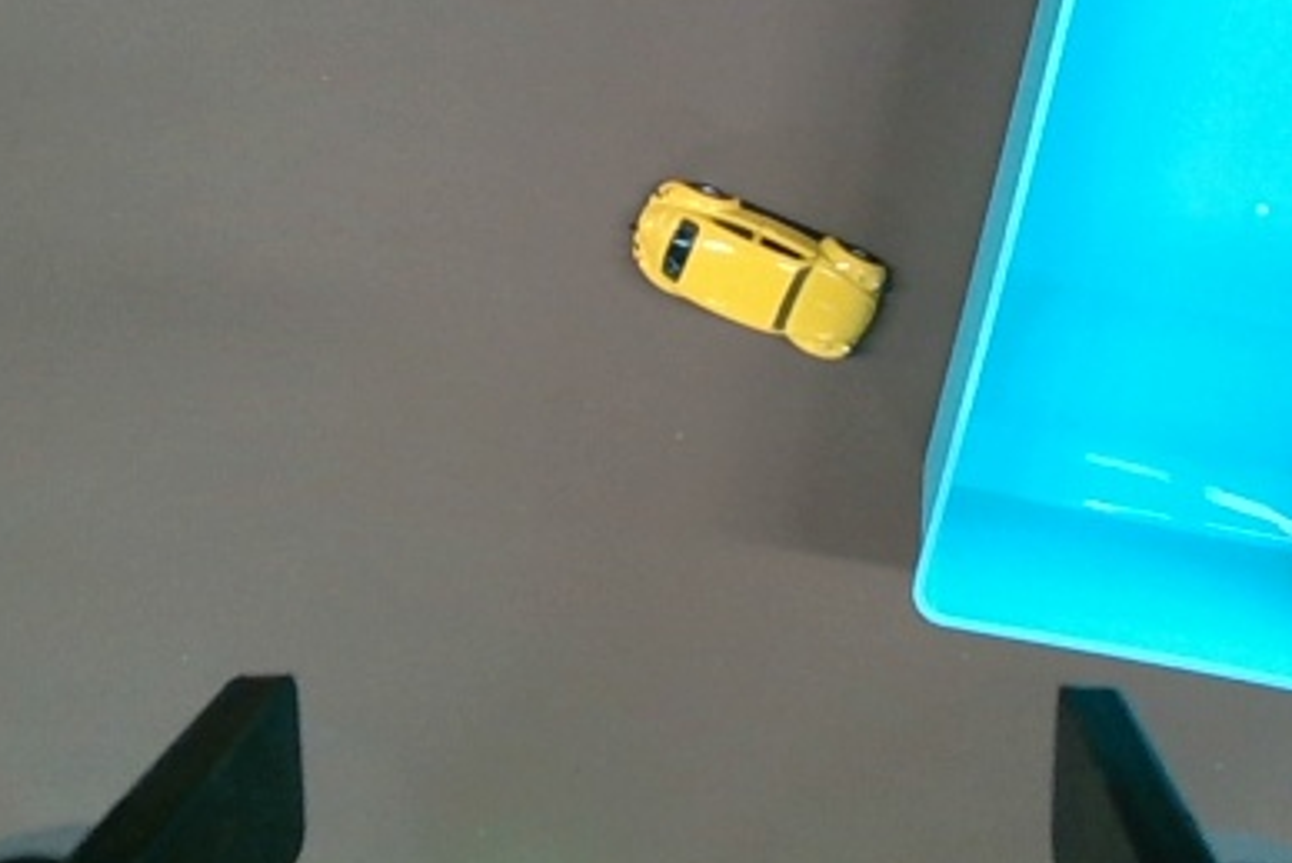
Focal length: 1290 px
### Planning a pinch grasp on the yellow beetle car: how wide is it? No need to be exact. Reply in plain English.
About 0.05 meters across.

### What length does the yellow beetle car have? No need to be exact. Reply in plain English.
It's 0.10 meters long.

### Can you tell how far the yellow beetle car is from the camera? No need to be exact. Reply in plain English.
Roughly 0.52 meters.

